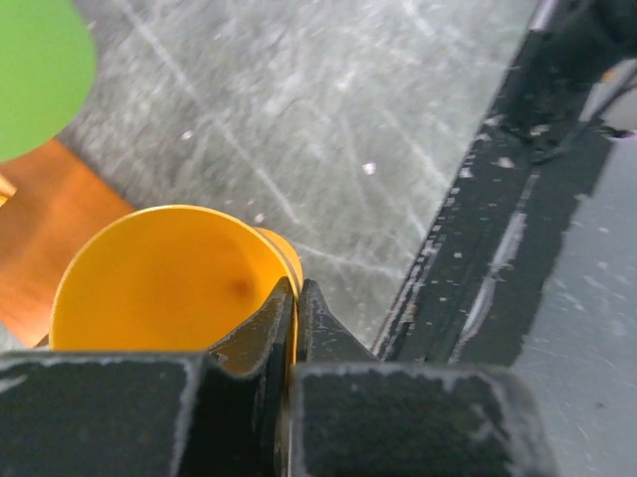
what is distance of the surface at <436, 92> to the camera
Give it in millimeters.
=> 363
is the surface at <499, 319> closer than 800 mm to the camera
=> Yes
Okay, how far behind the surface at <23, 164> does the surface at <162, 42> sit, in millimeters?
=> 48
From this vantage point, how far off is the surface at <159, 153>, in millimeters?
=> 325
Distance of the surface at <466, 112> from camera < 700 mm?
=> Yes
